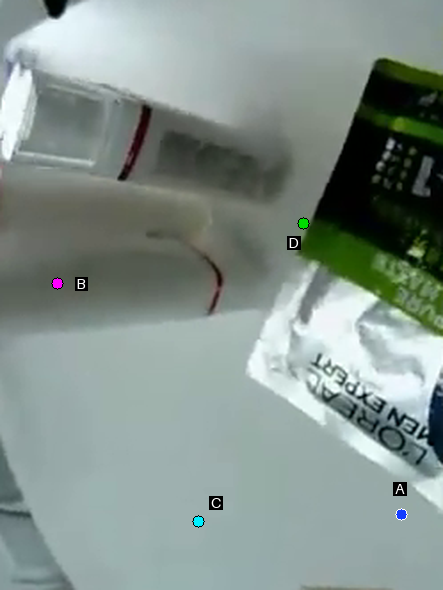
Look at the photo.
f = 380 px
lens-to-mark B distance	11 centimeters
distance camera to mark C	24 centimeters
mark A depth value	14 centimeters
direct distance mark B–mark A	17 centimeters
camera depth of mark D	17 centimeters
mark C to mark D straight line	22 centimeters
